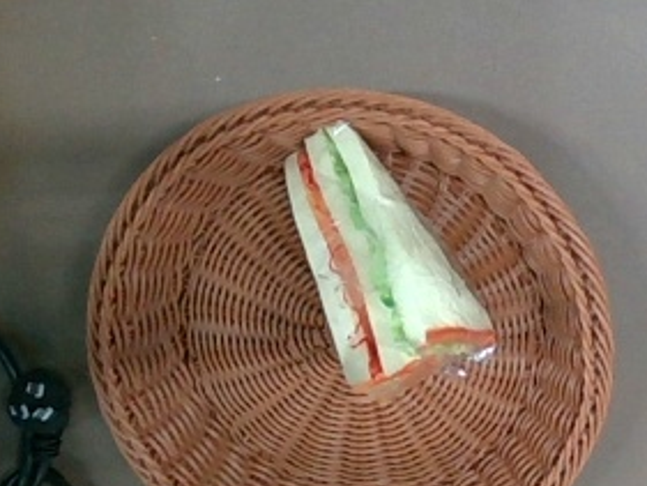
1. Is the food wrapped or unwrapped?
It is wrapped in clear plastic.
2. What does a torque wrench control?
How tightly a fastener is turned
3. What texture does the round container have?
A woven, wicker-like texture
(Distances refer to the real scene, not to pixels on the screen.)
4. What distance separates the point at x=95, y=229 from the point at x=79, y=429?
0.134 m
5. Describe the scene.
A wrapped sandwich with red and green filling lies in a round, reddish-brown woven basket. The basket sits on a plain grey-brown surface. Part of a black object with white markings and a cable is visible at the lower left.
